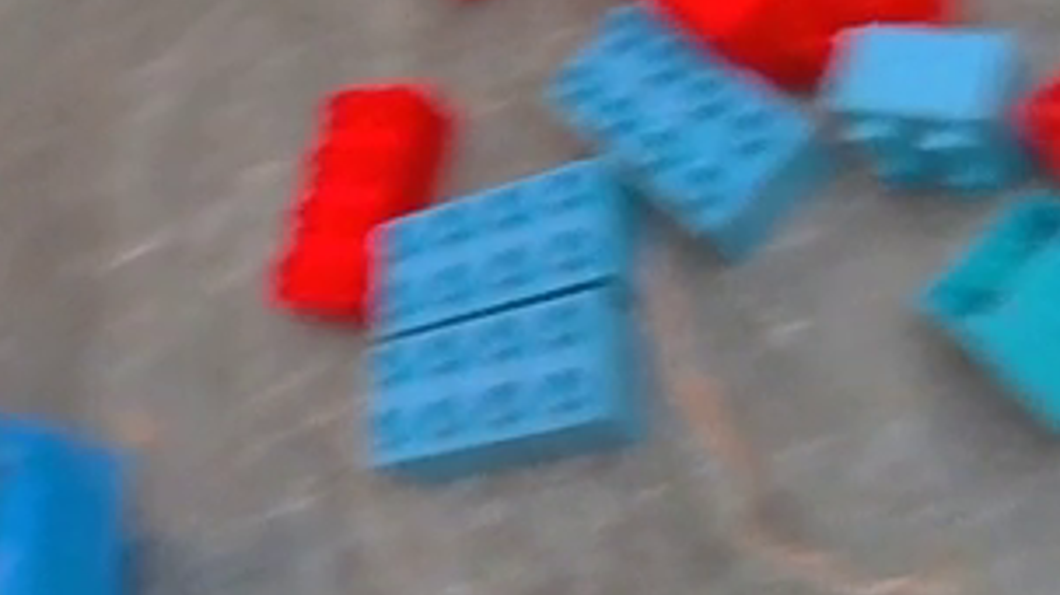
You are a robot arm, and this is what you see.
[request] With y pointing up, when moving the mouse from the light blue brick seen at [550, 232] to the light-blue plastic brick seen at [708, 138], is the vertical offset positive or negative?
[reply] positive
[request] If a horizontal line sweeps up the photo from its bottom edge, which would it touch first, the light-blue plastic brick seen at [708, 138] or the light blue brick seen at [550, 232]?
[reply] the light blue brick
